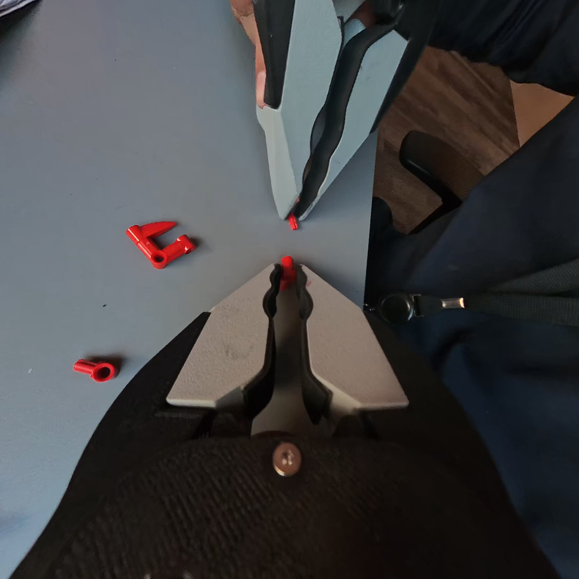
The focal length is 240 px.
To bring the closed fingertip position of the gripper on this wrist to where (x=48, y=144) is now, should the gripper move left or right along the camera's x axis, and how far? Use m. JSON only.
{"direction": "left", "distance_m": 0.118}

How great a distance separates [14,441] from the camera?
9.1 cm

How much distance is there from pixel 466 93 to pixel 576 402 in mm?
2978

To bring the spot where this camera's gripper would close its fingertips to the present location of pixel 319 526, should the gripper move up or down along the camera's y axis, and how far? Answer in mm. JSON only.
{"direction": "down", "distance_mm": 55}

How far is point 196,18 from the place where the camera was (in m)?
0.178

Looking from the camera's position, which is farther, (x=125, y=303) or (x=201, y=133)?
(x=201, y=133)

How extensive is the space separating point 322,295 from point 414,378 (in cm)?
4.7

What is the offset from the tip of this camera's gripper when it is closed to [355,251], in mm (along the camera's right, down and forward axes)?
(52, -15, 39)

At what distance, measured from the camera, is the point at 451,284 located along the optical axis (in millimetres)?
202

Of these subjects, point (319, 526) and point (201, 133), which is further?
point (201, 133)

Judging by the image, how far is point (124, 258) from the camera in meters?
0.122

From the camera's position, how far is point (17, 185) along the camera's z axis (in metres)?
0.110

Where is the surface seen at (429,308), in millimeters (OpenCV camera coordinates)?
(113, 16, 195)

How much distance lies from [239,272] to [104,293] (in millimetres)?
66

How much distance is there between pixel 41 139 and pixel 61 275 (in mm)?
70

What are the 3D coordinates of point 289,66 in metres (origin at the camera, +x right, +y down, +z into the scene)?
(0.000, -0.095, 0.104)

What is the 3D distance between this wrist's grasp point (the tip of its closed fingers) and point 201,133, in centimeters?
10.3

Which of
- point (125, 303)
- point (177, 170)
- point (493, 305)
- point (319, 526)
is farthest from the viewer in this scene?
point (493, 305)

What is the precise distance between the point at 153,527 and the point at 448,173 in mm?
458

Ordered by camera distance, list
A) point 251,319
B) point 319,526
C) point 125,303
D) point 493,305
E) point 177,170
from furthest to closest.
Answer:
point 493,305
point 177,170
point 125,303
point 251,319
point 319,526

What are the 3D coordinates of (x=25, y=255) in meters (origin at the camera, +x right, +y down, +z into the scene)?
(-0.115, -0.015, 0.106)

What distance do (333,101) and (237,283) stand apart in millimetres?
113

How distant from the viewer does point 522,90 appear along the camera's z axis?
2.426 meters

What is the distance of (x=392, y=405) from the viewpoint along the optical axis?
6.4cm

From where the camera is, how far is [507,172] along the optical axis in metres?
0.211

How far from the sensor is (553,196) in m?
0.172

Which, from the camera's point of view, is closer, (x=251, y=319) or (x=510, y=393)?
(x=251, y=319)
